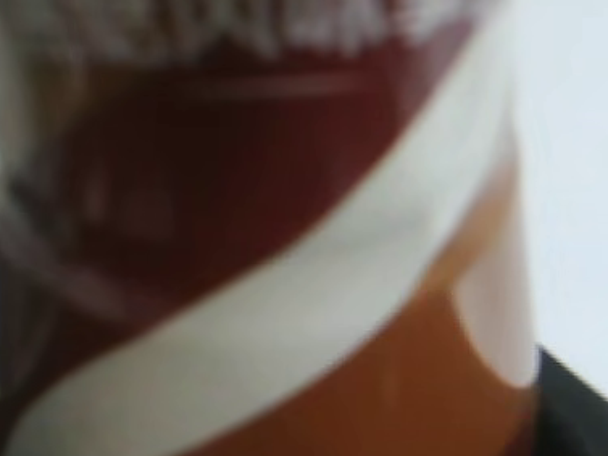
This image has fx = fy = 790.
Estimate how far from the lens point x=174, y=356 is.
0.07 m
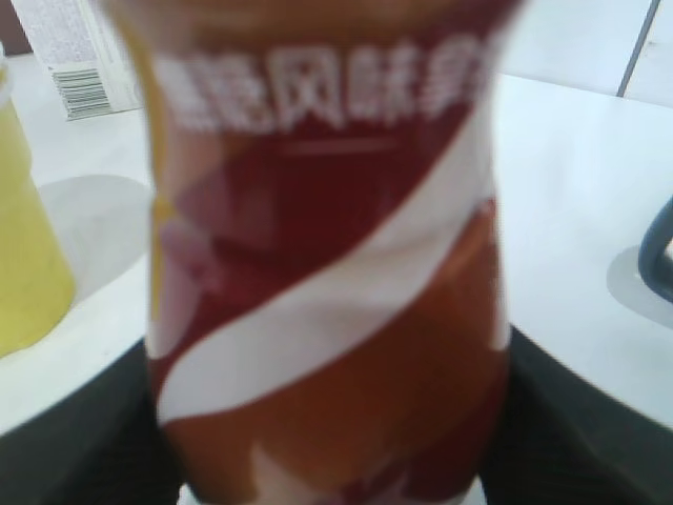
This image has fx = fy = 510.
Estimate how far from the lens point x=592, y=456 is.
0.06 m
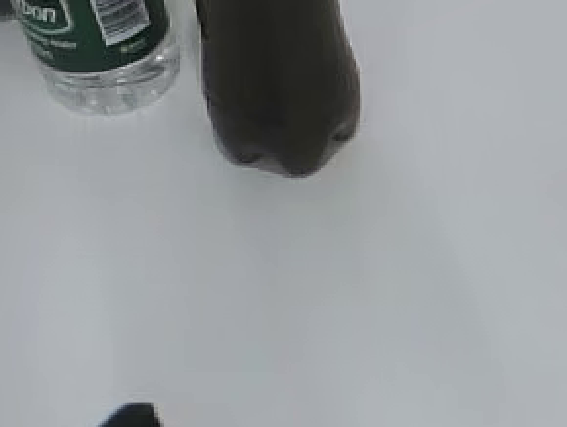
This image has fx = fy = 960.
Estimate how far from the lens point x=345, y=343 is.
0.32 m
